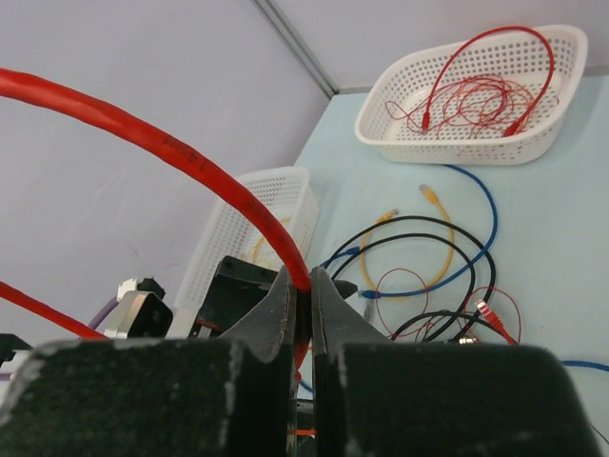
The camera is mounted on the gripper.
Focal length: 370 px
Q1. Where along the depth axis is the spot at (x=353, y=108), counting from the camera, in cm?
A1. 90.9

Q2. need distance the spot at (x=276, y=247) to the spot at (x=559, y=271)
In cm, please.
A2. 50.8

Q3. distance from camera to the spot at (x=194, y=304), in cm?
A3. 79.8

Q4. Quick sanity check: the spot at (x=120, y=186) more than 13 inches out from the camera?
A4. Yes.

